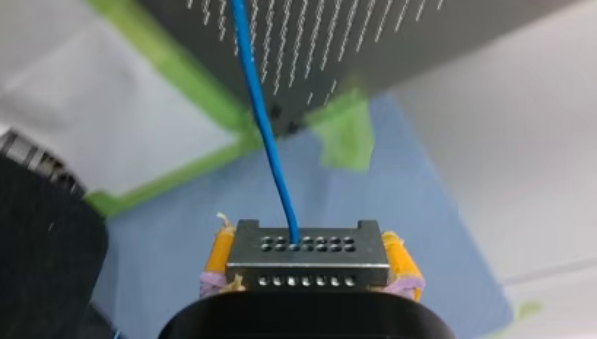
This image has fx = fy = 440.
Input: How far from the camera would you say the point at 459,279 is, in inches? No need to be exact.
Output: Estimated at 27 in.
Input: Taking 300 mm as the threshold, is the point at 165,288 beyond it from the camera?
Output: yes
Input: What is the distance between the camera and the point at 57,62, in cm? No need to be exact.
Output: It's about 44 cm away.
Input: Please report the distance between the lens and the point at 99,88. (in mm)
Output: Approximately 466 mm.
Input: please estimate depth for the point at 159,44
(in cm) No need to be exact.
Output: 42 cm, roughly.
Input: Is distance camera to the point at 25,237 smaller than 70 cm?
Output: yes
